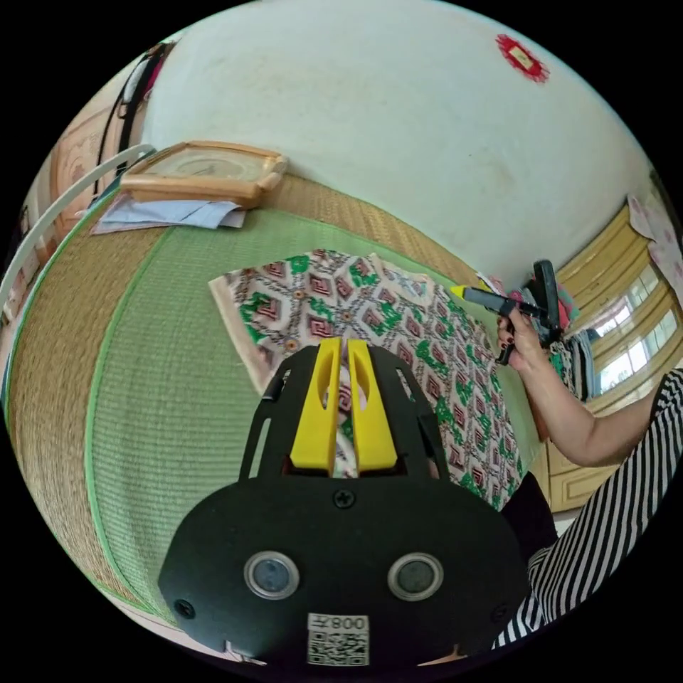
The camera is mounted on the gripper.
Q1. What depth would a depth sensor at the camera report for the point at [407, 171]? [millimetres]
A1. ~532 millimeters.

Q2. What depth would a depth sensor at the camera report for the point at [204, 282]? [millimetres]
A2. ~241 millimeters.

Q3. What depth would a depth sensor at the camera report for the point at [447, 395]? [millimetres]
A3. ~359 millimeters.

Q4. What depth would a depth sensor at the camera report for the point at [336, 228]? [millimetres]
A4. ~448 millimeters.

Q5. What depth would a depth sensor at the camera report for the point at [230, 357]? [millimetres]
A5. ~220 millimeters.

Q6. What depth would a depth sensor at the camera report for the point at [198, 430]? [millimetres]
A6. ~169 millimeters.

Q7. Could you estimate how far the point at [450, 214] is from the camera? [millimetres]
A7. ~686 millimeters.

